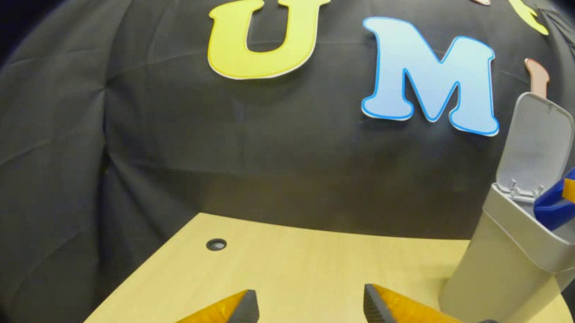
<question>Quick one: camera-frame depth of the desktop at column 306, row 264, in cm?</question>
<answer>51.3 centimetres</answer>
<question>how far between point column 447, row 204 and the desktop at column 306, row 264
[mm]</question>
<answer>441 millimetres</answer>
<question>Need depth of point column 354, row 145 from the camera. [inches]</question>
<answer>21.3 inches</answer>
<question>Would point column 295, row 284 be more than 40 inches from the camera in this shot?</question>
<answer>No</answer>
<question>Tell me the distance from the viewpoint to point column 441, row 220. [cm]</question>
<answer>53.7 centimetres</answer>
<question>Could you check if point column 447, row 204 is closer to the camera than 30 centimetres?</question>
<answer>No</answer>
